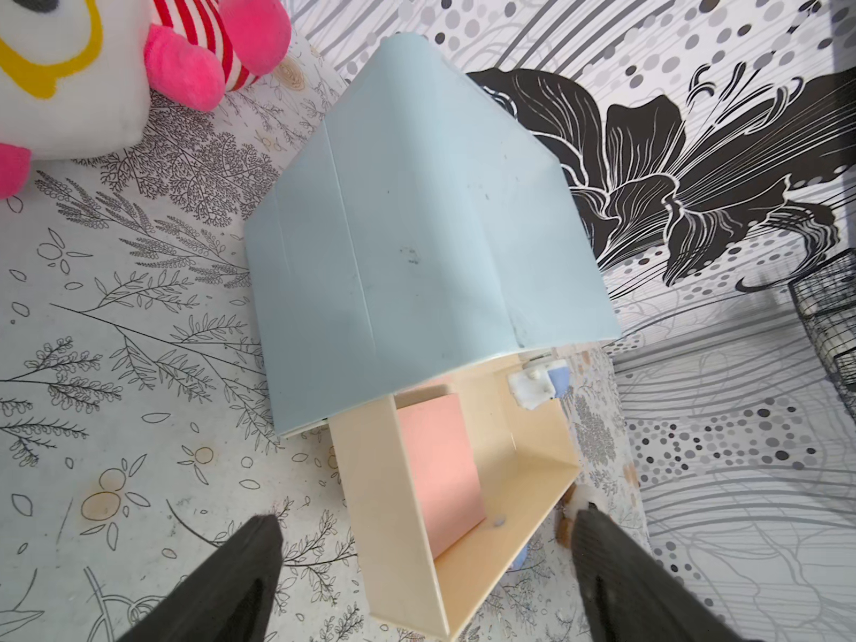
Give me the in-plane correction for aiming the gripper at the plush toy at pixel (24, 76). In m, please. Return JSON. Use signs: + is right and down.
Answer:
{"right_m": -0.147, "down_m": -0.104}
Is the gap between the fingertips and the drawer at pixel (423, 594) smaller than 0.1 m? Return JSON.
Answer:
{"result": true}
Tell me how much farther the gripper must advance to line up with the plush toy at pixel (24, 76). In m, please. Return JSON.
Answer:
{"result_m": 0.096}
